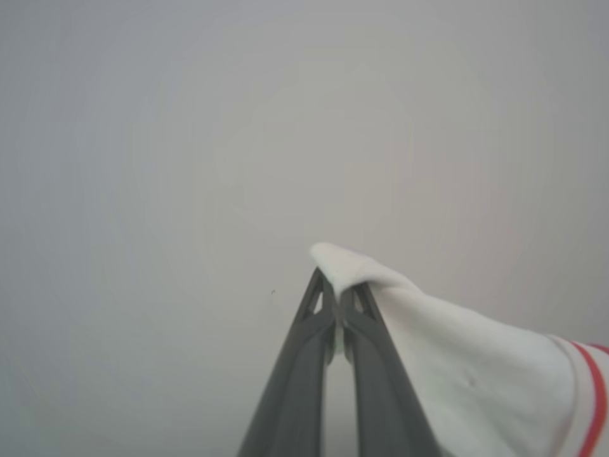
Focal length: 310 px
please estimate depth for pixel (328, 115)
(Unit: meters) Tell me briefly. From where the picture was taken, pixel (328, 115) is about 0.359 meters away.
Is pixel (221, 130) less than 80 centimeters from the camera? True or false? true
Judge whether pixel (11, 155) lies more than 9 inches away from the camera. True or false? true
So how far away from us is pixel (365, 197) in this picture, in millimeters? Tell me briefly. Pixel (365, 197) sits 376 millimeters from the camera.
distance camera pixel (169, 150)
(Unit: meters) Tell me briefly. The depth of pixel (169, 150) is 0.372 meters.
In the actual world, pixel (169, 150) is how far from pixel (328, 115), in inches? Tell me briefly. The direct distance between pixel (169, 150) and pixel (328, 115) works out to 7.3 inches.
